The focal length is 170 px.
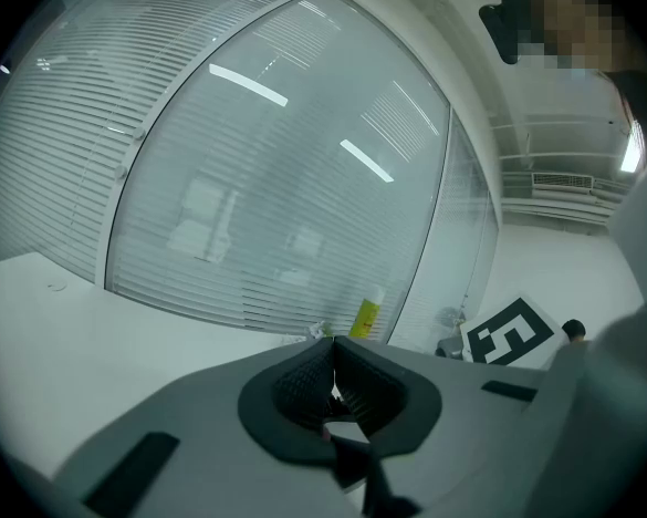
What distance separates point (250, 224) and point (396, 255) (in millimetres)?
574

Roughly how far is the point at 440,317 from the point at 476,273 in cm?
83.2

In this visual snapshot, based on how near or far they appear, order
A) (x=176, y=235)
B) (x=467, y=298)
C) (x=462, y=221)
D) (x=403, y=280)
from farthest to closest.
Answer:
(x=467, y=298) > (x=462, y=221) > (x=403, y=280) > (x=176, y=235)

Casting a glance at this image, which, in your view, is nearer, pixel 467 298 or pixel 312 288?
pixel 312 288

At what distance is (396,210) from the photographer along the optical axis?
63.1 centimetres

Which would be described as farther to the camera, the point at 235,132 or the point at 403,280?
the point at 403,280

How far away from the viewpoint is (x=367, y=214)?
0.57m

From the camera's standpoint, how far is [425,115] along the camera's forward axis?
630 millimetres

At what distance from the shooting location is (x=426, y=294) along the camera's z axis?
34.19 inches

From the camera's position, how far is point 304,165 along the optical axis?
1.427 ft

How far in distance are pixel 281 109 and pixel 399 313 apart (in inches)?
36.94

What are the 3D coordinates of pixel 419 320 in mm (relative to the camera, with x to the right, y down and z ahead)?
(582, 375, 895)

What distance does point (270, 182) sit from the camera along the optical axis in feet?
1.32

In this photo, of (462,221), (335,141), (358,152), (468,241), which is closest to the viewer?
(335,141)

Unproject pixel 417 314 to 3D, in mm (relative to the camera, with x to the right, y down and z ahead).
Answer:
(546, 328, 868)

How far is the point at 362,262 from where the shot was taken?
59.9 cm

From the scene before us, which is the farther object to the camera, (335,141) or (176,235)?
(335,141)

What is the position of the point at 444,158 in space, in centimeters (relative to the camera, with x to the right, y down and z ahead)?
(69.0, -57.9, 74.6)

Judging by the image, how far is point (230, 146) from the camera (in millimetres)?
337

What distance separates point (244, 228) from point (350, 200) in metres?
0.33

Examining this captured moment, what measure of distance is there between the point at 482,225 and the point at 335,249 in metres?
1.77

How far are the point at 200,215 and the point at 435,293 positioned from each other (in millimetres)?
1208

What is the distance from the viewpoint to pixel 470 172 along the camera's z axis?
0.98 metres
